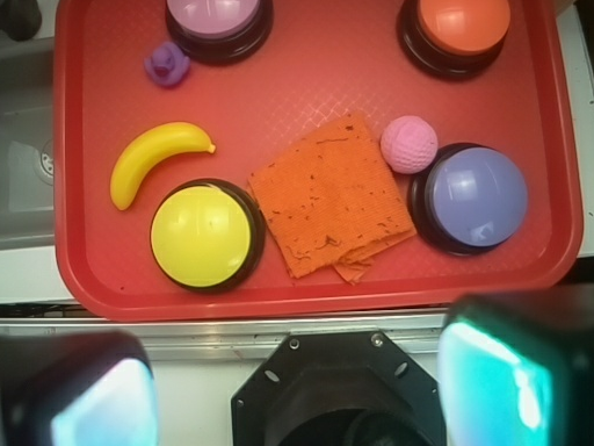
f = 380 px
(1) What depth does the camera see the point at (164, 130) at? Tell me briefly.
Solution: 28.1 centimetres from the camera.
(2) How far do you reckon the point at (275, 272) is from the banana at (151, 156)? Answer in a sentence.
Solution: I get 12.6 centimetres.
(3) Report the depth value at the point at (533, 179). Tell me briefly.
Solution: Approximately 30.4 centimetres.
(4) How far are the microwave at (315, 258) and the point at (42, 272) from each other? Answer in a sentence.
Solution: The camera can't see the microwave from here.
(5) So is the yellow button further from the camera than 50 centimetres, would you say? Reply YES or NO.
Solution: NO
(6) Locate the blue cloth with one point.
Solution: There isn't a blue cloth in this view.
